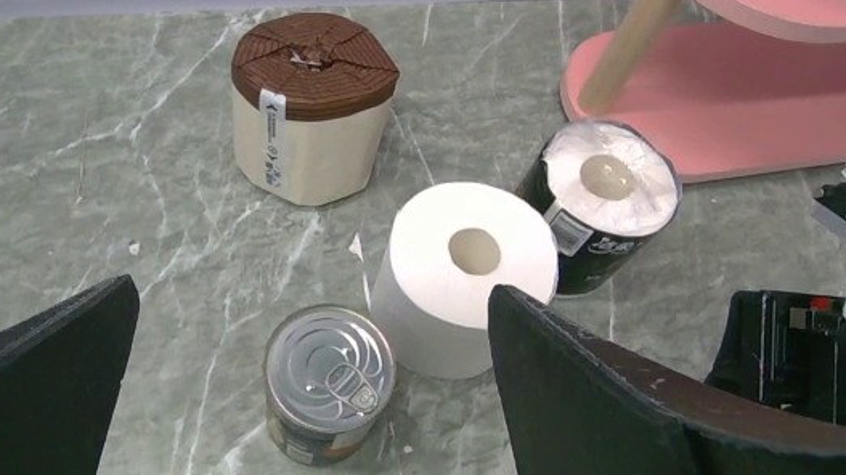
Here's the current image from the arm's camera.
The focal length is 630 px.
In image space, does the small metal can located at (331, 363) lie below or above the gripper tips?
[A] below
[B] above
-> A
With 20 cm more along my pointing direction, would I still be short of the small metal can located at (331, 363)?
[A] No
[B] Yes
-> A
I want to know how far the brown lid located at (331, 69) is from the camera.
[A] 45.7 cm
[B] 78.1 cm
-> A
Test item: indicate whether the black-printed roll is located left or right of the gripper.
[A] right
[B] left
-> A
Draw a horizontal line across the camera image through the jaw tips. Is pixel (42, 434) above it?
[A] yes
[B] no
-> B
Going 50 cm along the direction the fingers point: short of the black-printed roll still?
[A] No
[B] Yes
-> A
